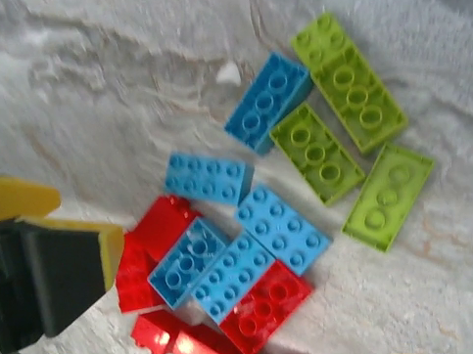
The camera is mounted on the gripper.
(1) How wide is the yellow-green brick at pixel (x=359, y=99), so I know how far to open the claw?
(A) 1.0 cm
(B) 3.2 cm
(C) 2.2 cm
(D) 1.5 cm
Solution: B
(2) Let me know the length of the light blue brick at pixel (x=283, y=84).
(A) 3.0 cm
(B) 13.2 cm
(C) 6.3 cm
Solution: C
(3) What's the distance from my viewpoint to the long green brick at pixel (x=327, y=167)?
(A) 11.4 cm
(B) 54.1 cm
(C) 24.8 cm
Solution: C
